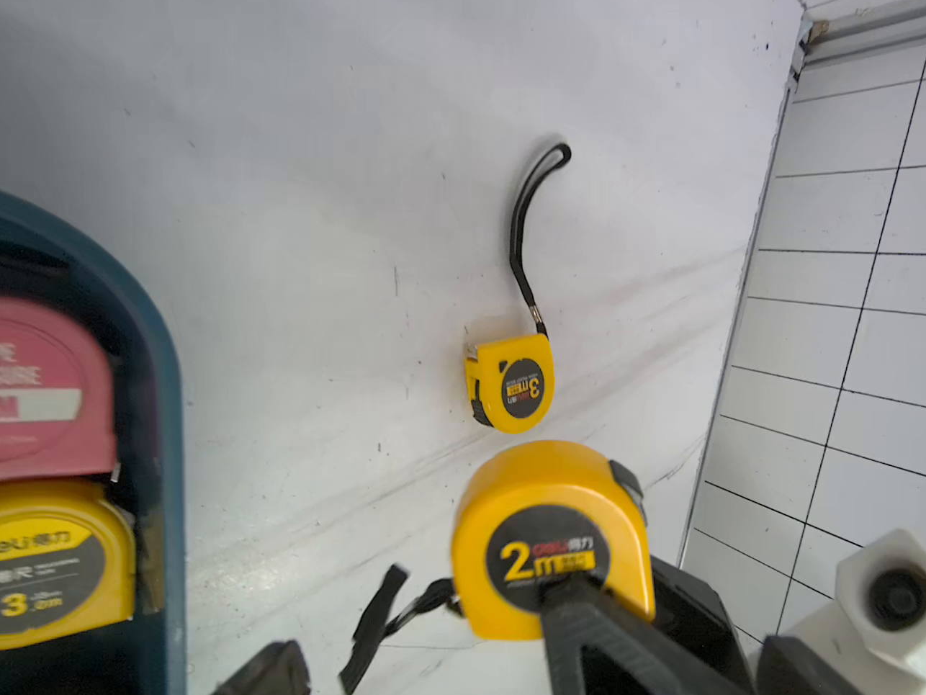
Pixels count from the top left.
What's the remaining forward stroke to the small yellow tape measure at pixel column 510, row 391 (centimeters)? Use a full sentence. The axial distance from the jaws to the small yellow tape measure at pixel column 510, row 391 is 19 cm.
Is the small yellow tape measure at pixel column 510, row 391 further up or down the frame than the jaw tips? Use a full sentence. In the frame, the small yellow tape measure at pixel column 510, row 391 appears further up.
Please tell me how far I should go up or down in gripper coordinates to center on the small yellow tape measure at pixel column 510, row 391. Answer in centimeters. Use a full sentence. The TCP, moving up or down in the gripper's frame to center on the small yellow tape measure at pixel column 510, row 391, needs to go 5 cm down.
